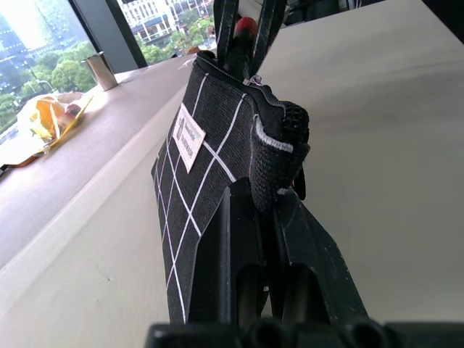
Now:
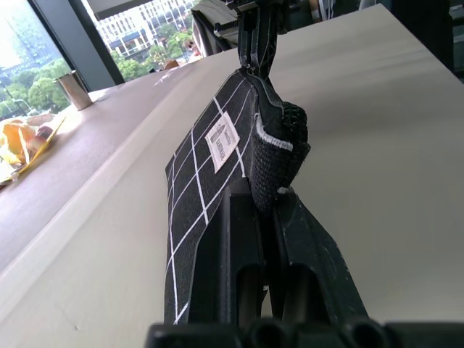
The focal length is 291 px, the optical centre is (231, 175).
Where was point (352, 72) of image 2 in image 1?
[377, 61]
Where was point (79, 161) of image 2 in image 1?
[106, 137]
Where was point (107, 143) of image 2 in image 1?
[133, 122]
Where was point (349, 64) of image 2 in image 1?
[374, 54]
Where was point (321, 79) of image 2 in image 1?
[345, 67]
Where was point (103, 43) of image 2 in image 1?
[128, 26]
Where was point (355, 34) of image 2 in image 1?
[382, 24]
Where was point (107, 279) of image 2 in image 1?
[137, 240]
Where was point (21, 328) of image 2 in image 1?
[61, 277]
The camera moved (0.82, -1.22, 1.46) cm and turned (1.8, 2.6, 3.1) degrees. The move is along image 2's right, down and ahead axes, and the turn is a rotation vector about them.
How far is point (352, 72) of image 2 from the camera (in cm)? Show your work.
Same point in image 1: (377, 61)
Lens distortion: small
Corrected for the turn = (377, 61) rotated by (-1.8, -2.6, -3.1) degrees = (353, 67)
Disparity in y = 67 - 72 = -5 px, too small to triangulate
Depth ~ 32.3 cm
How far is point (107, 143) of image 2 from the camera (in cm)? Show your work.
Same point in image 1: (133, 122)
Lens distortion: small
Corrected for the turn = (133, 122) rotated by (-1.8, -2.6, -3.1) degrees = (116, 136)
Disparity in x = 116 - 107 = 9 px, too small to triangulate
Depth ~ 41.8 cm
